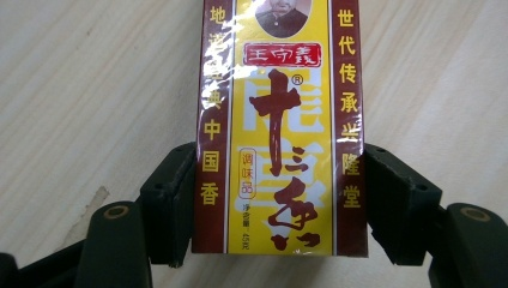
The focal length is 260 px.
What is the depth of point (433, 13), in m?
0.12
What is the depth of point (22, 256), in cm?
12.0
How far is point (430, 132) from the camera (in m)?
0.12
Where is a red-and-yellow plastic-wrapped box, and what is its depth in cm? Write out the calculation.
Pixel: (279, 199)
Endpoints: (198, 128), (362, 128)
Size in the image = 362 - 198 = 164 px
True size ~ 5.3 cm
Depth = focal length * true size / size in the image = 260 * 5.3 / 164 = 8.4 cm
